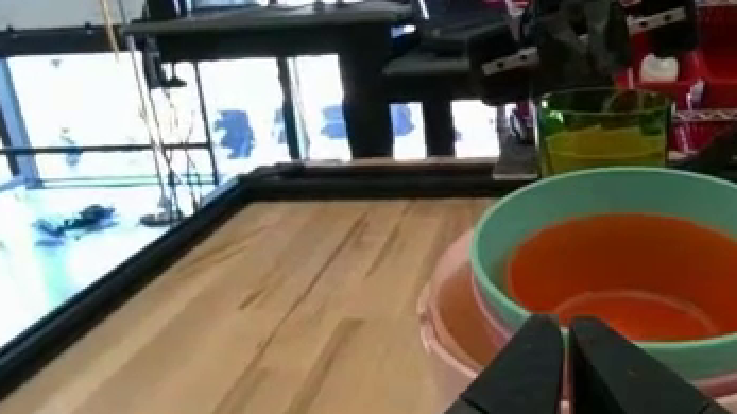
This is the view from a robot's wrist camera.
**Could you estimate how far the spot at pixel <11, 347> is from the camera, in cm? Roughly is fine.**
Approx. 51cm.

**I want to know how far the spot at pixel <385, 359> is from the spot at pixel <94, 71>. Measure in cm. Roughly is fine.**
Approx. 361cm.

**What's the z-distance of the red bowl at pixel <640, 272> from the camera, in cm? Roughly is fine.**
Approx. 36cm.

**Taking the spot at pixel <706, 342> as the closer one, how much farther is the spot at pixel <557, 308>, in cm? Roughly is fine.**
Approx. 13cm.

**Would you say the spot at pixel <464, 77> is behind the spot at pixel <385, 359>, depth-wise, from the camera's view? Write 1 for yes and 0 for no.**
1

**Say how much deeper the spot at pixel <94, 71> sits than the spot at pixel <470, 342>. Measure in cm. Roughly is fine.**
Approx. 342cm.

